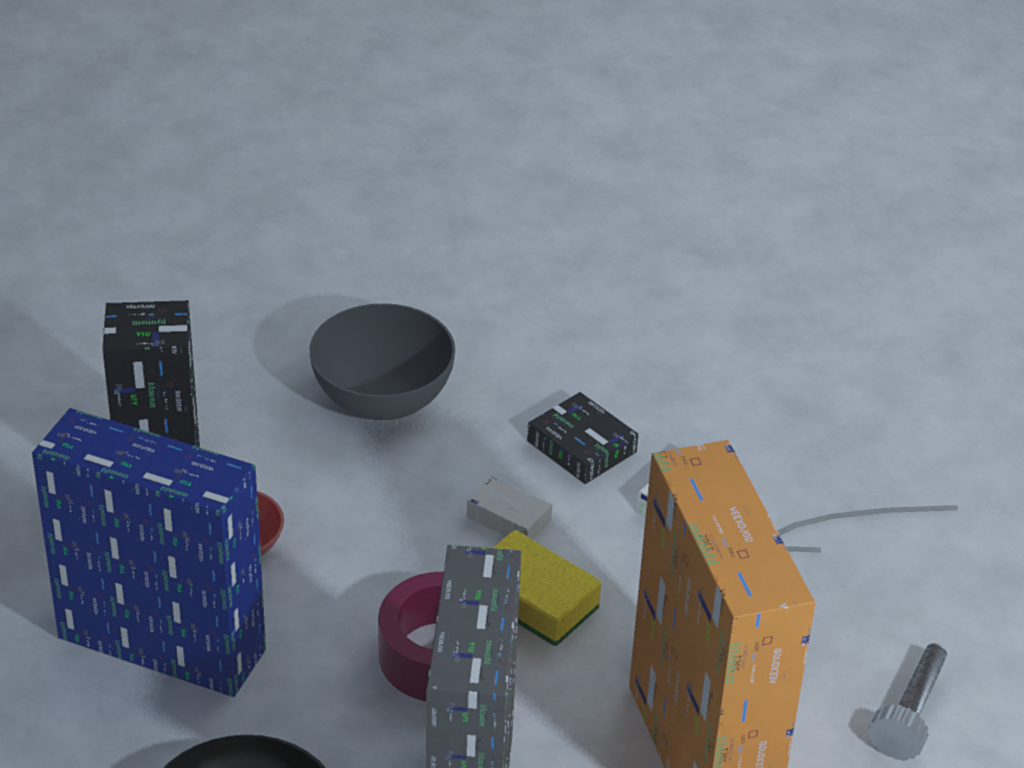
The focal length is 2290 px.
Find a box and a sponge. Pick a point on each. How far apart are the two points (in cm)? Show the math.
Box: pixel (582, 437), depth ~ 218.9 cm
Sponge: pixel (551, 590), depth ~ 202.2 cm
Offset across the image ~ 13.5 cm
Depth offset = 218.9 - 202.2 = 16.7 cm
Total distance = sqrt(offset across the image**2 + depth offset**2) = sqrt(13.5**2 + 16.7**2) = 21.5 cm
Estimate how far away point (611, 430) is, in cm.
219.8
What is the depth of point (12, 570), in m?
2.067
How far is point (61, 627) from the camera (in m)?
1.994
